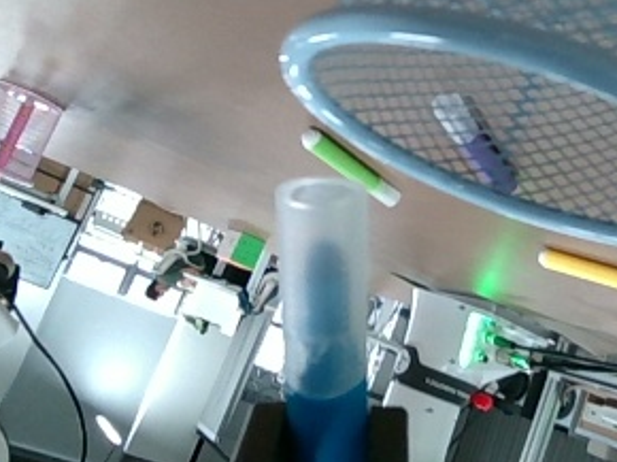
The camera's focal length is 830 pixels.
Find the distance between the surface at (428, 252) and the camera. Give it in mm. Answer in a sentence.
The distance between the lens and the surface at (428, 252) is 927 mm.
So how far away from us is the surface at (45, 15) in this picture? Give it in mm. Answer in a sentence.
The estimated depth of the surface at (45, 15) from the camera is 580 mm.
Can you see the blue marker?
yes
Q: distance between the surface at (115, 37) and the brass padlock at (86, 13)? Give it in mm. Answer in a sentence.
I'd need a view that shows the brass padlock, and this one doesn't.
